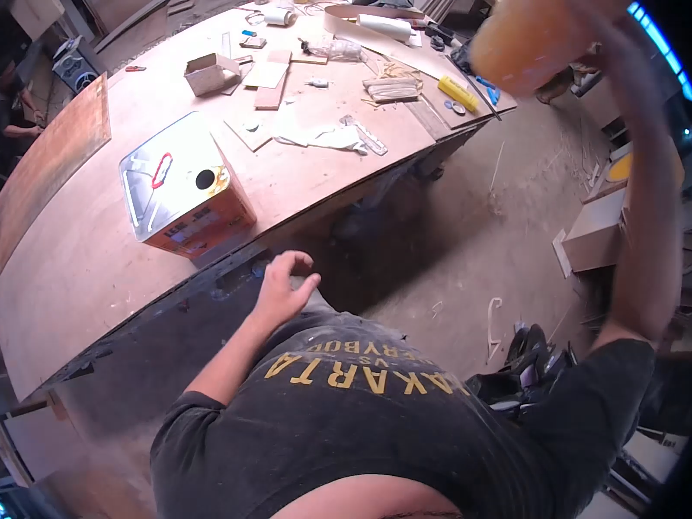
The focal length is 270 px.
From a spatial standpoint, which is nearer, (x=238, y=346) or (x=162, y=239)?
(x=238, y=346)

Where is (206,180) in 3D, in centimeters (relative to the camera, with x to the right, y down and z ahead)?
(-26.2, -15.3, 44.3)

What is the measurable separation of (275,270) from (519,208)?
207.0 centimetres

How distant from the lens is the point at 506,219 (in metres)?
1.75

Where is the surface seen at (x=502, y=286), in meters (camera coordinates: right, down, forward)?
(1.132, 0.190, 1.678)

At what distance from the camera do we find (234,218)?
1.979 feet

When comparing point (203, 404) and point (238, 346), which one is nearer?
point (203, 404)

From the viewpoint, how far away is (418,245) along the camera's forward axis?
1.67 metres

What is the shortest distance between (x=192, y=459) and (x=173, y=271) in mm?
622

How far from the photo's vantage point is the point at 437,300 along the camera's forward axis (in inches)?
63.20

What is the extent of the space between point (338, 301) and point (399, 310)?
0.37 metres

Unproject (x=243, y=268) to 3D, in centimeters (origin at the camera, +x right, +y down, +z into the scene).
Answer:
(-56.6, 5.1, 139.6)

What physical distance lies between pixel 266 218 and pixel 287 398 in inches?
22.18

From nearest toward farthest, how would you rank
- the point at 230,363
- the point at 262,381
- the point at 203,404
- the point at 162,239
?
1. the point at 262,381
2. the point at 203,404
3. the point at 230,363
4. the point at 162,239

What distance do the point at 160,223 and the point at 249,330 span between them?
271 mm

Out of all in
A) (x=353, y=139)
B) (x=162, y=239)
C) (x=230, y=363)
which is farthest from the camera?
(x=353, y=139)

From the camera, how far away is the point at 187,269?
2.174ft

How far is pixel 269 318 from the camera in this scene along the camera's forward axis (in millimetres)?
410

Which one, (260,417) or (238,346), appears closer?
(260,417)

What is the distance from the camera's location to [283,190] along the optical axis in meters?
0.72

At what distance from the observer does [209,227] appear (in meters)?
0.56

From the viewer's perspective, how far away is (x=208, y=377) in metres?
0.37

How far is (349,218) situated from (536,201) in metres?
1.70
